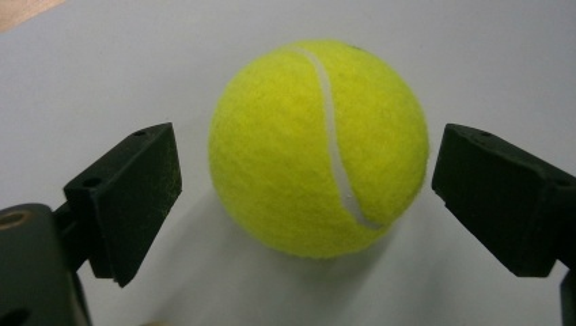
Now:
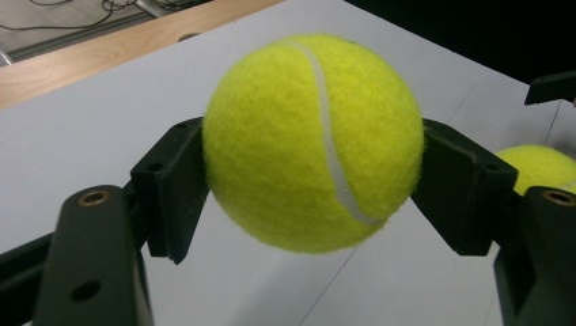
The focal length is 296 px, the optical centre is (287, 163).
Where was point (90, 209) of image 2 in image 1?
on the gripper
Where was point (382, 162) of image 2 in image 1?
moved
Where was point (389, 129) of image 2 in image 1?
moved
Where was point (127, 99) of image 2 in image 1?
[32, 105]
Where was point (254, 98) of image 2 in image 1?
moved
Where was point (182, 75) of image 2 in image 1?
[146, 36]
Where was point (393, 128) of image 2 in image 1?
moved
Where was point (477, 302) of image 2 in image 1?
out of view
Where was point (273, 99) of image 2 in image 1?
moved
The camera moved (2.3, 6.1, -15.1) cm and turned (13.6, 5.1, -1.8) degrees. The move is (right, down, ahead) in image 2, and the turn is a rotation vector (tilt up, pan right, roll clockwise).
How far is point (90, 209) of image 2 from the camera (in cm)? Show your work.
Same point in image 1: it moves with the camera, so can't triangulate
Depth: about 6.5 cm
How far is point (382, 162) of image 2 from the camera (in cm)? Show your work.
Same point in image 1: it moved, so can't triangulate
Depth: about 6.1 cm
